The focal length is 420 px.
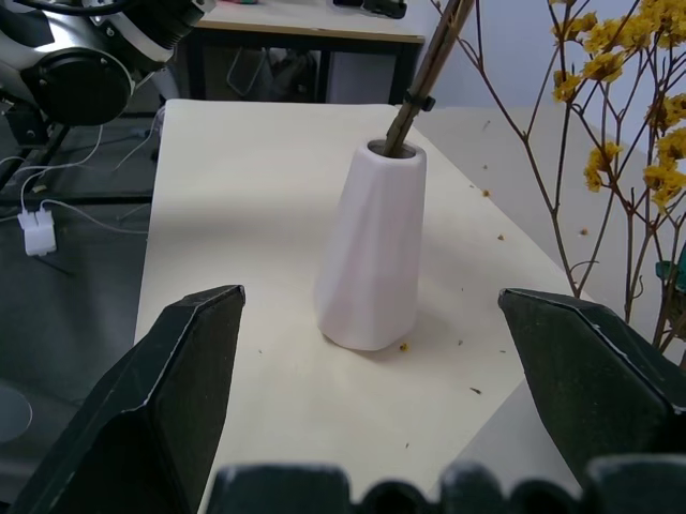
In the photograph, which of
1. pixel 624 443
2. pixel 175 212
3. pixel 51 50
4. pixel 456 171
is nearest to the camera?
pixel 624 443

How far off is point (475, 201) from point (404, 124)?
304 mm

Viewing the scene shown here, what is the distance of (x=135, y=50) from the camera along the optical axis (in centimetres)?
30.7

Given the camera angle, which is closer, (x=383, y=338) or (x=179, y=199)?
(x=383, y=338)

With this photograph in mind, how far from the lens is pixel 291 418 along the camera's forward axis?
260mm

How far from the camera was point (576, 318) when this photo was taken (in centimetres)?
7.5

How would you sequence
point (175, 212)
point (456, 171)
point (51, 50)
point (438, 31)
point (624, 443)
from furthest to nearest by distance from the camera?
point (456, 171), point (175, 212), point (51, 50), point (438, 31), point (624, 443)

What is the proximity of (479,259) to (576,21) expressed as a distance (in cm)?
29.2

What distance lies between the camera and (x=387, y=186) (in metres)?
0.24

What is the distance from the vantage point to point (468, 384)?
0.30 meters

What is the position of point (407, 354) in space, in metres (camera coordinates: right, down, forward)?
(0.052, 0.073, 0.314)

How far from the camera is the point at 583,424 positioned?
0.07m

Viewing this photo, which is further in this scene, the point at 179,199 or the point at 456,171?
the point at 456,171

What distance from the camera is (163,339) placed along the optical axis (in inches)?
2.67

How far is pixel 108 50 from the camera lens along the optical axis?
299 millimetres

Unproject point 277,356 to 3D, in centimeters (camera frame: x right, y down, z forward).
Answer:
(-4.3, 7.0, 29.6)

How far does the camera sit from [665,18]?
0.457 ft

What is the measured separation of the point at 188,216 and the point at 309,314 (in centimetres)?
17.8

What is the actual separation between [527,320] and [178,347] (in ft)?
0.23

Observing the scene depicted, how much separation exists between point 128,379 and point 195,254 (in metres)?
0.33

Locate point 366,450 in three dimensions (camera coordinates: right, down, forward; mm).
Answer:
(16, 115, 250)

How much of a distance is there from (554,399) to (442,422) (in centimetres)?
21.0

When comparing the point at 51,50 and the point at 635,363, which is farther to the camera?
the point at 51,50
